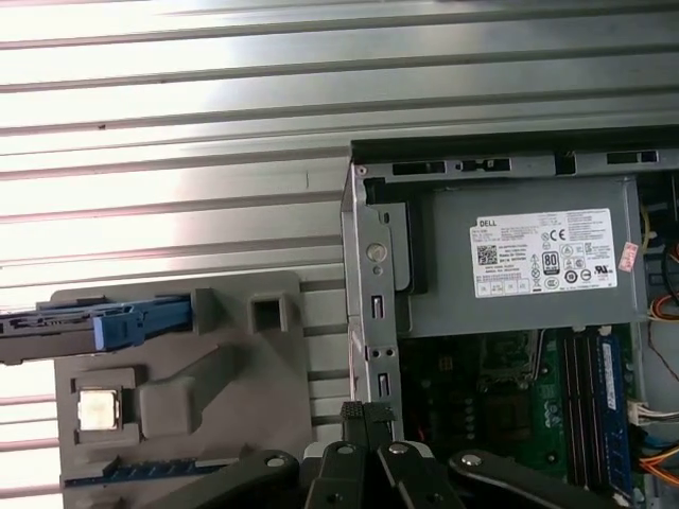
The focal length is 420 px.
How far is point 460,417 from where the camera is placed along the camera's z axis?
354mm

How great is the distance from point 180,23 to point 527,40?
32.6cm

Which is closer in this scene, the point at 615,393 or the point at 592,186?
the point at 592,186

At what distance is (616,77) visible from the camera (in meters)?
0.395

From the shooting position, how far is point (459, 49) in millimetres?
392

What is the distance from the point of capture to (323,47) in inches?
15.30

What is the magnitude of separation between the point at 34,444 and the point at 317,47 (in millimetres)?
439

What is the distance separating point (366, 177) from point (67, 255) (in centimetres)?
30.6

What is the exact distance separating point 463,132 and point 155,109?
28.4cm

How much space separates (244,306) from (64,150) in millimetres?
219

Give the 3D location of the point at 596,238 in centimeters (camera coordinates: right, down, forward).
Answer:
(13.9, -1.1, 22.4)

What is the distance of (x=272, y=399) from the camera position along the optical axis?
0.367 meters

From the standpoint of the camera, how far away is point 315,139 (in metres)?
0.384

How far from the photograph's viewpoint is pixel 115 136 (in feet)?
1.249

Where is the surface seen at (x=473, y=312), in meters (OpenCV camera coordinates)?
(0.072, 0.028, 0.221)

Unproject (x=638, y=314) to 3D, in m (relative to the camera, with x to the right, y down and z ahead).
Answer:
(0.161, 0.029, 0.222)

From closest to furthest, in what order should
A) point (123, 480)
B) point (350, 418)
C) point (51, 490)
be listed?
point (350, 418) → point (123, 480) → point (51, 490)

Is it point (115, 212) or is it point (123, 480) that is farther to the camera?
point (115, 212)

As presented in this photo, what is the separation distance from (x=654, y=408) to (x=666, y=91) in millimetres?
296

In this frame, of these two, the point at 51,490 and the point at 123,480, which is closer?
the point at 123,480

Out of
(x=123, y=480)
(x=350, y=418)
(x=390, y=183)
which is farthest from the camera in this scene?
(x=123, y=480)

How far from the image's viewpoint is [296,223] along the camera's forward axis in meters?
0.380

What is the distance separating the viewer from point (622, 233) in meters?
0.224
